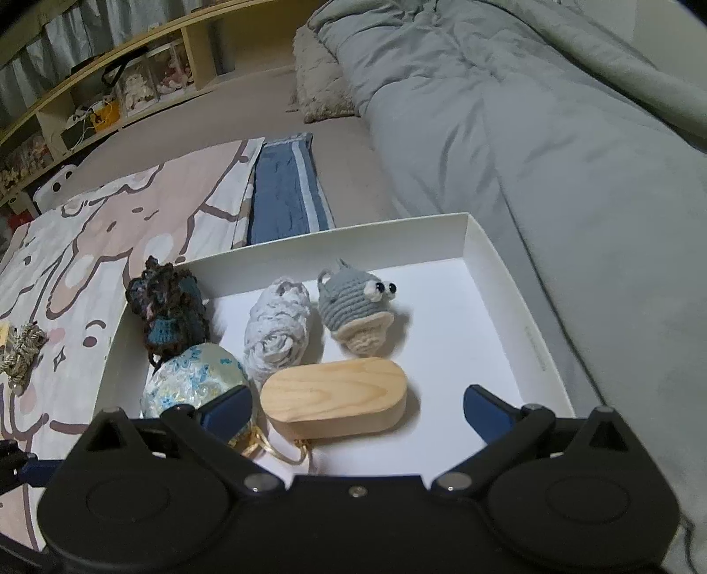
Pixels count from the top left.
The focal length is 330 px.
distance from camera to the white box at (499, 283)?
9.0 inches

Is the pale yarn ball at (279, 327) located more distant from the camera compared to the blue cloth at (283, 190)? Return a boolean.
false

How far is the wooden oval block at (336, 398) from where the picture was taken?
7.5 inches

What's the distance from my viewpoint to the grey crochet creature at (354, 305)?
8.5 inches

Estimate, in the real 3D scene, the distance from the spot at (183, 77) to the grey crochet creature at (354, 305).
45.1 inches

How far is the floral pouch at (195, 380) from where the picture was taken?
8.1 inches

depth from camera for the grey duvet at (530, 133)
9.2 inches

